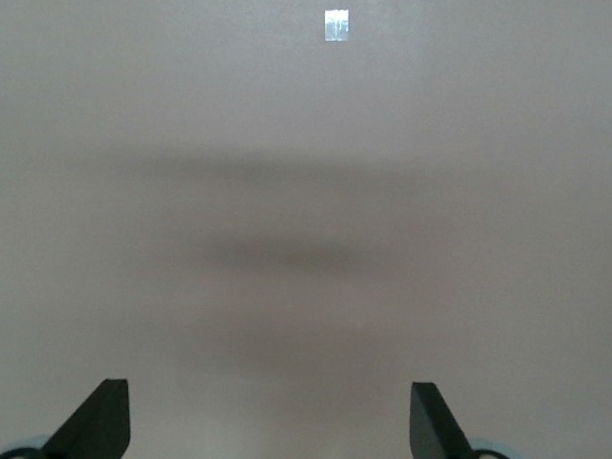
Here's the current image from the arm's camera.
Find the distance between the surface at [397, 252] and the camera.
A) 0.891 m B) 0.565 m C) 1.403 m
B
What is the distance between the camera and the surface at [14, 95]?
A) 0.714 m B) 1.011 m C) 1.430 m D) 0.505 m
D
Measure how far the surface at [397, 252] and the surface at [466, 369] are from each other.
A) 0.107 m B) 0.187 m C) 0.327 m D) 0.572 m
B
Measure the straight-line distance from the surface at [334, 454] to the surface at [543, 209].
A) 0.107 m B) 0.168 m C) 0.266 m D) 0.420 m
D
I want to know how far the surface at [276, 243] is from the camera.
A) 0.152 m B) 1.077 m C) 0.292 m D) 0.561 m
D
